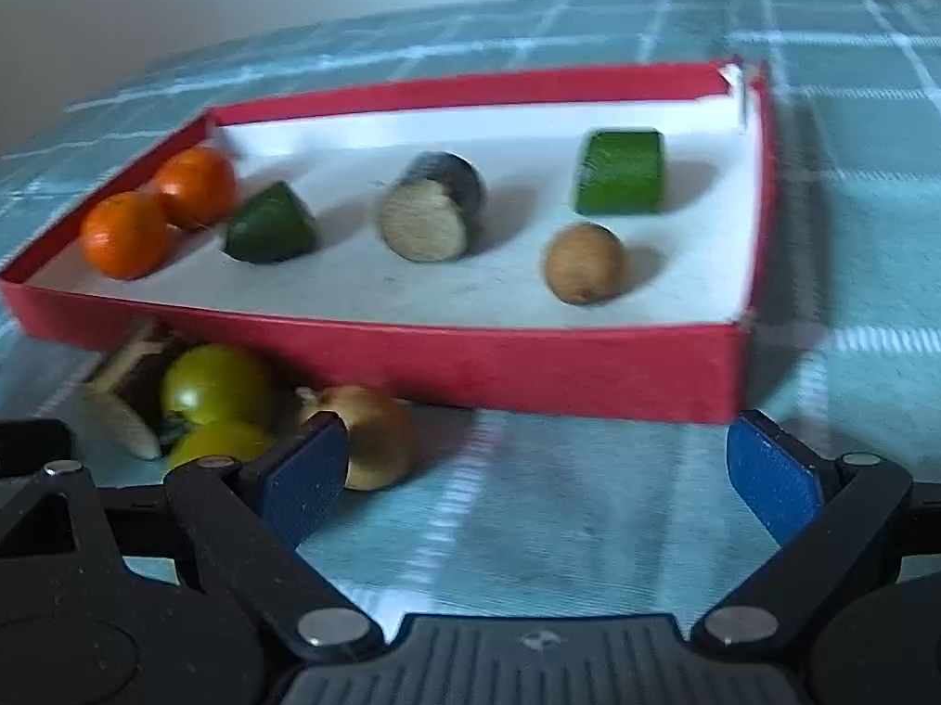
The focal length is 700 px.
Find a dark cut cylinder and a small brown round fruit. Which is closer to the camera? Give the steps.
Dark cut cylinder: at (434, 205), depth ~ 24.4 cm
Small brown round fruit: at (584, 255), depth ~ 21.4 cm
Compare the depths: 21.4 < 24.4
Closer: small brown round fruit
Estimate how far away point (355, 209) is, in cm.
30.7
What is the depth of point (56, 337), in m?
0.249
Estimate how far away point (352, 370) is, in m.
0.193
